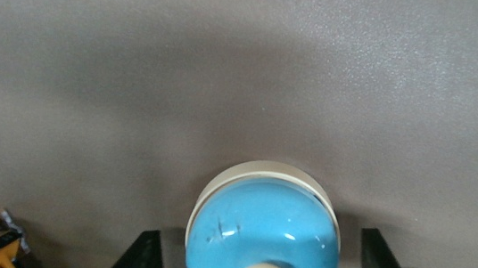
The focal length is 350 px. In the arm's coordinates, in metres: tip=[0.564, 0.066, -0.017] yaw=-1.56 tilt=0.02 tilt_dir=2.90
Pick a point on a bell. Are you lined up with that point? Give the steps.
Bell: pixel (262, 252)
Where the gripper would land: (261, 236)
Offset right in the picture: about 0.004 m
Offset up in the picture: about 0.019 m (measured in the arm's xy plane; from this camera angle, the point appears below the landing spot)
Picture right, in the arm's axes = (cos(yaw), sin(yaw)) = (cos(-1.56), sin(-1.56)) = (0.011, -1.000)
Picture up, in the arm's axes = (-sin(yaw), cos(yaw)) = (1.000, 0.011)
Move = offset right * picture right + offset up * picture up = 0.004 * (0.011, -1.000) + 0.019 * (1.000, 0.011) = (0.019, -0.004) m
New position = tip + move = (0.564, 0.066) + (0.019, -0.004) = (0.583, 0.062) m
Distance to move = sqrt(0.019^2 + (-0.004)^2) = 0.019 m
Lined up (within 0.02 m)? 0.019 < 0.02, so yes
